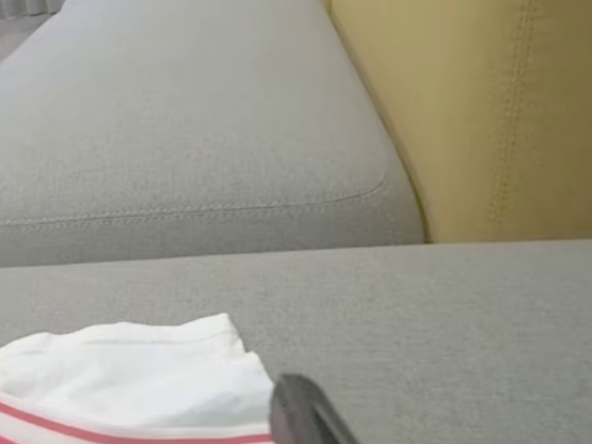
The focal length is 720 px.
Query: Farther one, the surface at 77,328 or the surface at 182,412?
Result: the surface at 77,328
Query: the depth at the surface at 146,109 (cm)?
Result: ~77.2 centimetres
Query: How far away from the viewer does the surface at 162,147 sit (cm)?
Result: ~69.3 centimetres
